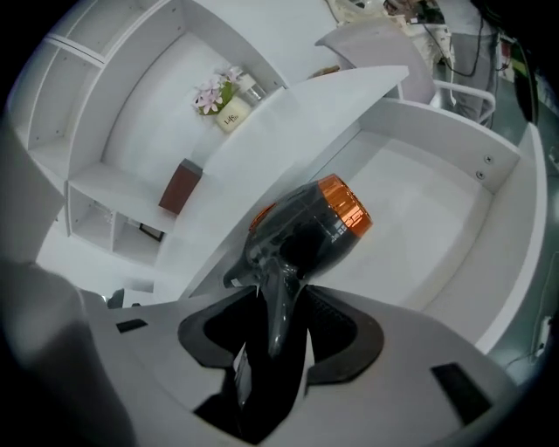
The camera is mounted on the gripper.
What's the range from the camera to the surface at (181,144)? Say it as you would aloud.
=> Forty-seven centimetres
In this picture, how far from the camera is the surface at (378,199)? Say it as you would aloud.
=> Seventeen centimetres
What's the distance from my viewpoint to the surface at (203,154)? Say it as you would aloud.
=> Fifty-four centimetres
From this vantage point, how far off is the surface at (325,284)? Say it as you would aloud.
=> Seventeen centimetres
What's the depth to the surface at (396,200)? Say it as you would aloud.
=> Fifteen centimetres
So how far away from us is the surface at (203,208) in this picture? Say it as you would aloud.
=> Twenty-seven centimetres
